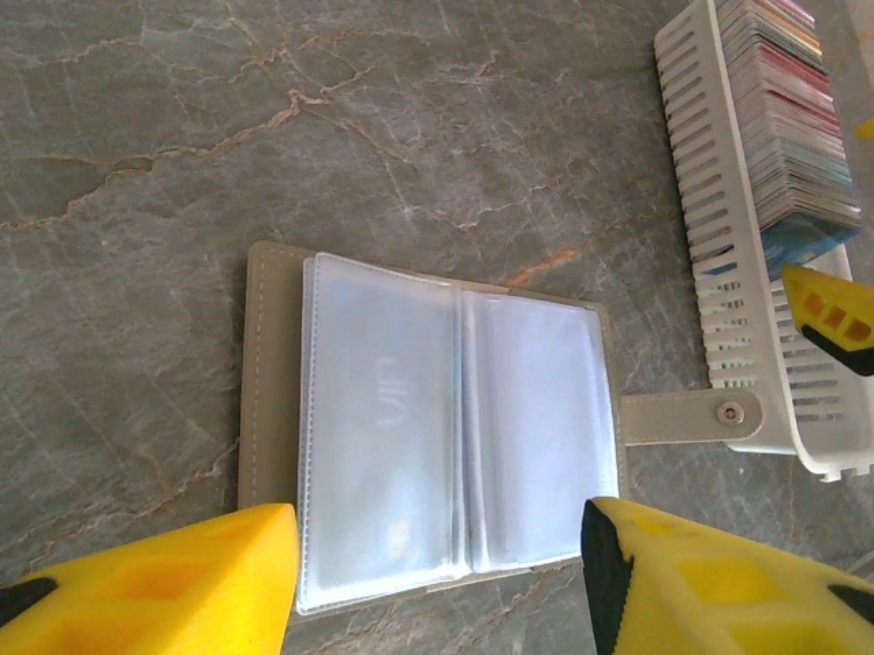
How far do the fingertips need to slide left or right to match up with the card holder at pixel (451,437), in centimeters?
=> 0.5 centimetres right
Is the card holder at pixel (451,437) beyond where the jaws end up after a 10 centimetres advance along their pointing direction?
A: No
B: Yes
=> A
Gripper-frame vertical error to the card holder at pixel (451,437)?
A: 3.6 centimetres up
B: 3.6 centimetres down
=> B
